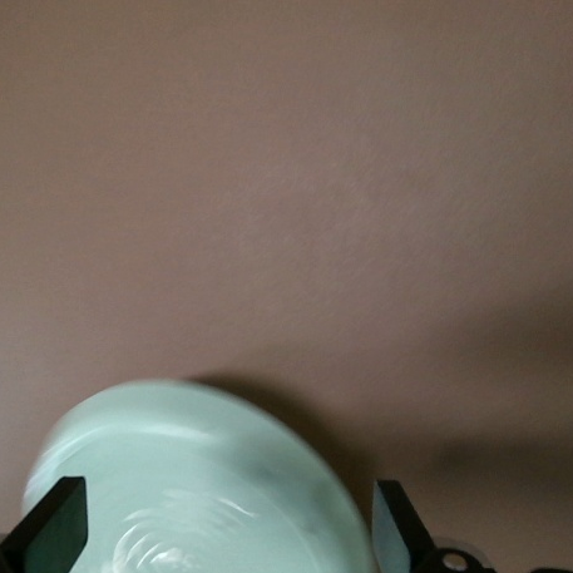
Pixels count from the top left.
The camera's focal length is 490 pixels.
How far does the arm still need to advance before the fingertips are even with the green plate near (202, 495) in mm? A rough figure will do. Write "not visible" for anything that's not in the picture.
72 mm
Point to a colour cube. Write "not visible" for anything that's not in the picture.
not visible
